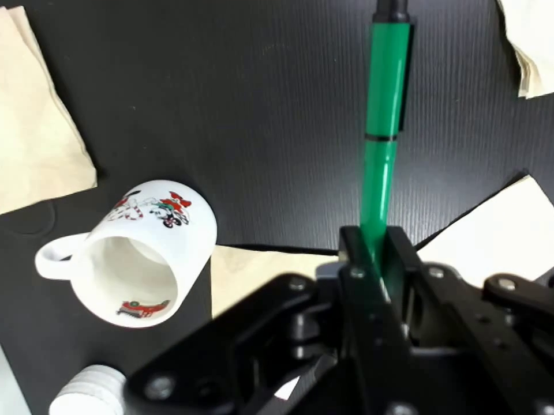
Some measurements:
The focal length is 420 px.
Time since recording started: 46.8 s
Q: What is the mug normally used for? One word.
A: Drinking
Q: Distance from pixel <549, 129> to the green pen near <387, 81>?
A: Approximately 0.294 m.
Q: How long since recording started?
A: It has been 46.8 s since recording started.
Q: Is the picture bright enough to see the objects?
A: Yes, the lighting is bright enough to see the objects clearly.
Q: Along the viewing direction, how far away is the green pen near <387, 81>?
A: Somewhere near 0.140 m.
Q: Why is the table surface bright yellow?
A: The table surface isn't yellow; it is dark, nearly black.
